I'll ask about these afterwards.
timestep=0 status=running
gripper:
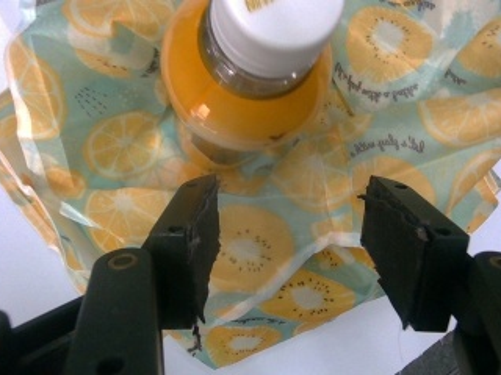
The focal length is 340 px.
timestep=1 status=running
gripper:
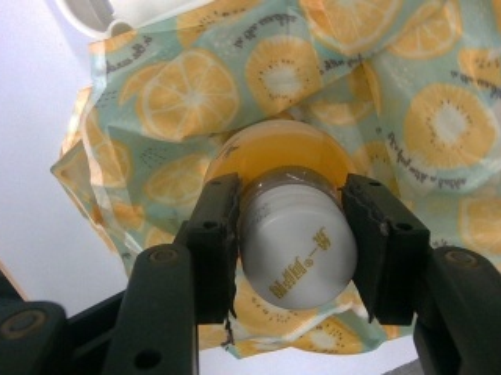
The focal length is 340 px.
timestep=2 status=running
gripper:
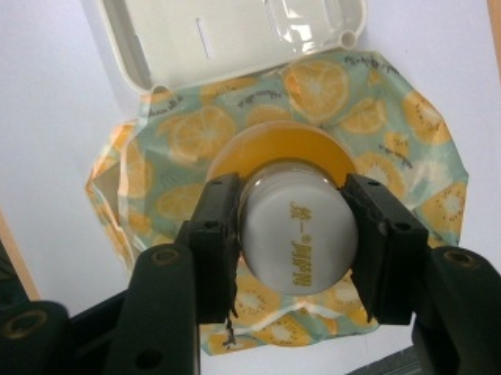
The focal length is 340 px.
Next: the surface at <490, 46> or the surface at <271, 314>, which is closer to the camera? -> the surface at <271, 314>
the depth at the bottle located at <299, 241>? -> around 3.5 inches
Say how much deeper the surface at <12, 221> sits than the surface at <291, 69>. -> around 1.6 inches
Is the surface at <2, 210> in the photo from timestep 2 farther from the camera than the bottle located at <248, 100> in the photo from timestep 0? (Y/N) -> Y
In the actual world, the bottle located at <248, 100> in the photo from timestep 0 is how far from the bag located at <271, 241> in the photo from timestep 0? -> around 3.3 inches
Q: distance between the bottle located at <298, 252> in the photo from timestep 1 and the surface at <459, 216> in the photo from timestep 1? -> around 5.1 inches
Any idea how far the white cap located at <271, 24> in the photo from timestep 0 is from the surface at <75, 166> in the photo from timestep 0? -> around 6.3 inches
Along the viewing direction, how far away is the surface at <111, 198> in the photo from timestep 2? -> around 10.6 inches
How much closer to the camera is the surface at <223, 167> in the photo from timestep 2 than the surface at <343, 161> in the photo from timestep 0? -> 1.5 inches
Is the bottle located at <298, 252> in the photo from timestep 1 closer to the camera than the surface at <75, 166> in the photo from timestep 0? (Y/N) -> Y
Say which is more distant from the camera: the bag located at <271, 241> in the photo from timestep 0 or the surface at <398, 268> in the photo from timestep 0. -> the bag located at <271, 241> in the photo from timestep 0
